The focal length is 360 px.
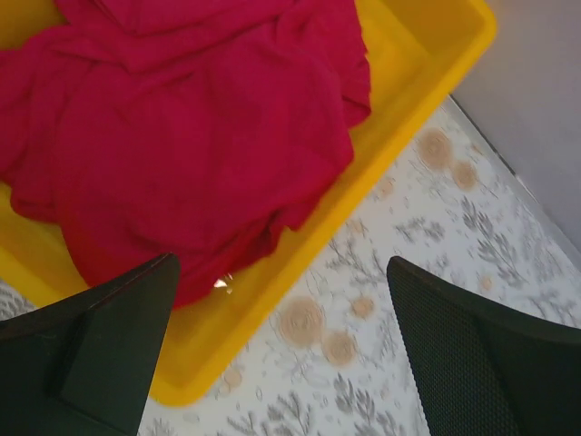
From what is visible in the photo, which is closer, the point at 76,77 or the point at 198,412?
the point at 76,77

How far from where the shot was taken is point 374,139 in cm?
27.5

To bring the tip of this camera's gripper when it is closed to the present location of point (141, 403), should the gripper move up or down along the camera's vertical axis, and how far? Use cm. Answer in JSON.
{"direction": "down", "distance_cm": 4.1}

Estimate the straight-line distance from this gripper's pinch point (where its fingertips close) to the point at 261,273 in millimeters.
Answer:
97

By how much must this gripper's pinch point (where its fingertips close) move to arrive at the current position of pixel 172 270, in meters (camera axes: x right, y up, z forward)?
(-0.044, -0.002, -0.003)

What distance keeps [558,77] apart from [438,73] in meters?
0.098

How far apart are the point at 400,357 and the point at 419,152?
184 mm

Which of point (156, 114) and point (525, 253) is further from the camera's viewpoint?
point (525, 253)

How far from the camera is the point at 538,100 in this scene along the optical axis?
0.307m

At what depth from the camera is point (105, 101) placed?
23.3cm

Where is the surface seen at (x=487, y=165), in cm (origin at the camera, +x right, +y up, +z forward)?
(20.3, 5.5, 35.0)

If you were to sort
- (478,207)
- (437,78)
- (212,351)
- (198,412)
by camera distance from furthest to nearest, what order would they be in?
(478,207) > (437,78) > (198,412) > (212,351)

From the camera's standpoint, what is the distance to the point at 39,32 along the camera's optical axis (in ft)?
0.737

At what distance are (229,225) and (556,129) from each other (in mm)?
304

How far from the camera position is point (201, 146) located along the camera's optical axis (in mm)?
248

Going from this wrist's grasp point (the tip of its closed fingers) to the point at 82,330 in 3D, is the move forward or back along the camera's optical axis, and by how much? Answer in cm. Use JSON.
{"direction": "back", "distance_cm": 6.8}

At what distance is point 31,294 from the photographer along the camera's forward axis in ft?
0.591

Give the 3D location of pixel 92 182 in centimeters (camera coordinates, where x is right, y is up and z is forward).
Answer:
(-11.9, 2.4, 22.0)

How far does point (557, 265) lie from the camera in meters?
0.365

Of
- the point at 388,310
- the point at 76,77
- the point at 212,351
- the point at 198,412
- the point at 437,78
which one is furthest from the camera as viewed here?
the point at 388,310

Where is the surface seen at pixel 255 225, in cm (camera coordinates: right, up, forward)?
(-1.9, -0.3, 24.3)

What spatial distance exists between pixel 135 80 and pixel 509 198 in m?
0.354

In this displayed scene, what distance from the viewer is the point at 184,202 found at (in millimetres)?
230

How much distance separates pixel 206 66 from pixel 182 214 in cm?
10.8

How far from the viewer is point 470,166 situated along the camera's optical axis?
1.127ft

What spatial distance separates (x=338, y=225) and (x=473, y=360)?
6.09 inches

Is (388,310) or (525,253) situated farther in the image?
(525,253)
